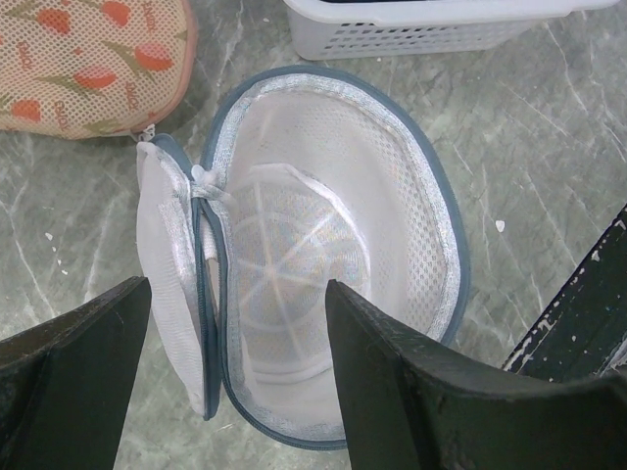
Does the laundry bag at pixel x=351, y=246 sit on the left-hand side of the gripper in this picture?
[A] No [B] Yes
Answer: A
What forward distance along the approach axis separates the fingertips from the laundry bag at pixel x=351, y=246?
[A] 24.3 cm [B] 13.1 cm [C] 7.1 cm
Answer: B
